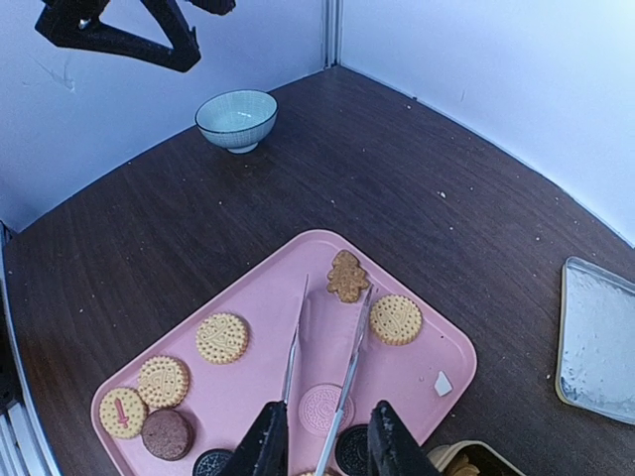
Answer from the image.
Query: If someone said the round cookie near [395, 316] is to the right of the shallow silvery rectangular lid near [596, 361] in this photo, would they be right?
Result: no
Query: Which side of the shallow silvery rectangular lid do I nudge, right or left, so it ends up farther from the middle of the image?
Result: left
Query: Quick one, camera's view: which side of the round cookie is closer to the gripper, right or left?
Result: left
